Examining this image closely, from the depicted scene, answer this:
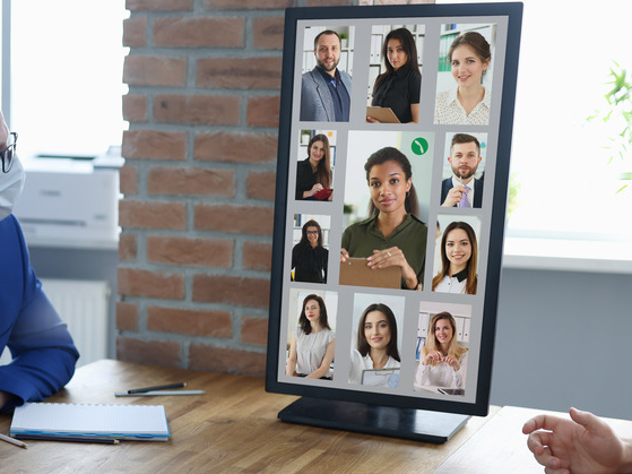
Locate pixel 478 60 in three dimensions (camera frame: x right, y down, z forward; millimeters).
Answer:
(263, -285, 1256)

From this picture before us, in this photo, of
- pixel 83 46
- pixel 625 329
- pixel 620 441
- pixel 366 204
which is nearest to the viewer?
pixel 620 441

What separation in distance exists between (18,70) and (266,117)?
6.14 ft

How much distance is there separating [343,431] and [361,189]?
15.9 inches

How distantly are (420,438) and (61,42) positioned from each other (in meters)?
2.41

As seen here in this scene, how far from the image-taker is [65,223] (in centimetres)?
282

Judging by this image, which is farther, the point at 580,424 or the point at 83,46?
the point at 83,46

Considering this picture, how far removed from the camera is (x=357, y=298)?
4.35 feet

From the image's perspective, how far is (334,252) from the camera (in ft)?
4.40

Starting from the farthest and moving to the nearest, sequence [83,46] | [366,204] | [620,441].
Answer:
[83,46], [366,204], [620,441]

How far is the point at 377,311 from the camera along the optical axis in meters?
1.32

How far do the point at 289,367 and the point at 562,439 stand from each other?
1.55 feet

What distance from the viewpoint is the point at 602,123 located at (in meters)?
2.62

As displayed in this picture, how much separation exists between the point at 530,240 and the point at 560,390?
1.70 feet

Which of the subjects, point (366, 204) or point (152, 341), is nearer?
point (366, 204)

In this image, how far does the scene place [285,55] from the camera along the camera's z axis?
136 cm

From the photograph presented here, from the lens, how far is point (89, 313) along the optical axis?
2.90 metres

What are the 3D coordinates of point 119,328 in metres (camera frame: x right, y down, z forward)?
(-0.45, 0.21, 1.79)

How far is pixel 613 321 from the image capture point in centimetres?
246

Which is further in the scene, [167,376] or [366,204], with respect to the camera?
[167,376]

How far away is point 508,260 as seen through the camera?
2.41 metres

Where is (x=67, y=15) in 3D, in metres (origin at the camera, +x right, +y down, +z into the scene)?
(-0.97, -0.86, 3.03)

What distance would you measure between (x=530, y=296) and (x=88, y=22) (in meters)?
1.94
